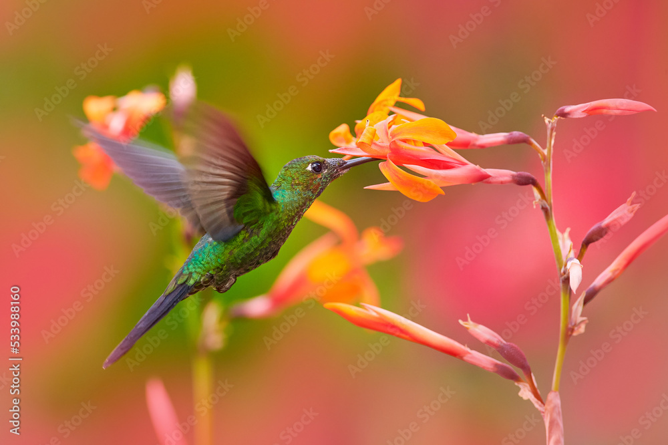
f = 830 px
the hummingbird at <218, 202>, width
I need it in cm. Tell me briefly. To fit around the hummingbird at <218, 202>, the fingers should spread 8.1 centimetres.
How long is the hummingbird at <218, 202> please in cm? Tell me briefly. Measured along its longest side, the hummingbird at <218, 202> is about 12.4 centimetres.
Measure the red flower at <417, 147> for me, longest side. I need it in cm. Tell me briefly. Measured along its longest side, the red flower at <417, 147> is about 6.3 centimetres.
